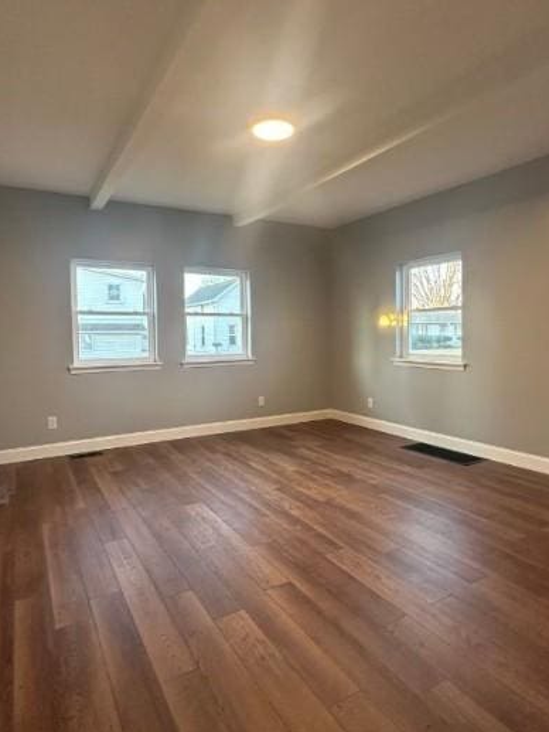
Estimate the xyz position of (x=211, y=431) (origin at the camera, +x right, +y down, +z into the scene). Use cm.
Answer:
(-78, 79, 556)

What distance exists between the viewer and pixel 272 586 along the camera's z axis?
227cm

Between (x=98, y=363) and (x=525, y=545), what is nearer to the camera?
(x=525, y=545)

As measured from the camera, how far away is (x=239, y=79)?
252 centimetres

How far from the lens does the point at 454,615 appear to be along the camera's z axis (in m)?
2.03

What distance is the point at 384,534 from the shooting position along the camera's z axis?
2.83 metres

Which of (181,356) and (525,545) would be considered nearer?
(525,545)

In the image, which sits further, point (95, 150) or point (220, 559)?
point (95, 150)

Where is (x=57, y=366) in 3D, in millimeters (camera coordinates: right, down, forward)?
(-2293, -12, 4680)

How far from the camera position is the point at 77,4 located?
1.95 metres

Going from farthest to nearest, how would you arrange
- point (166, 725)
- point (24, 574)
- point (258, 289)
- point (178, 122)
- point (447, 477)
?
1. point (258, 289)
2. point (447, 477)
3. point (178, 122)
4. point (24, 574)
5. point (166, 725)

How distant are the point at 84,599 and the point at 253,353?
12.9 ft

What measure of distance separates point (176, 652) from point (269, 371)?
4316mm

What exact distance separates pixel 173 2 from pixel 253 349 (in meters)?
4.15

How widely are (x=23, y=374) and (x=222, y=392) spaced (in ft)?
7.31

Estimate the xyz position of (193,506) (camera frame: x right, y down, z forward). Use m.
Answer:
(-0.60, 1.02, 3.32)

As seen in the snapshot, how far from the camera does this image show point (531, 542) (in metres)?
2.71

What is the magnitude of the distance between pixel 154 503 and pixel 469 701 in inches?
93.9

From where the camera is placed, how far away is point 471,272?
4.43 meters

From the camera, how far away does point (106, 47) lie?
2241mm

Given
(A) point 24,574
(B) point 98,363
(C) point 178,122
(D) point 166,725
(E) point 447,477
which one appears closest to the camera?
(D) point 166,725

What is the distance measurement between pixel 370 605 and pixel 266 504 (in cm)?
133

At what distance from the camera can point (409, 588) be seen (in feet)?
7.38
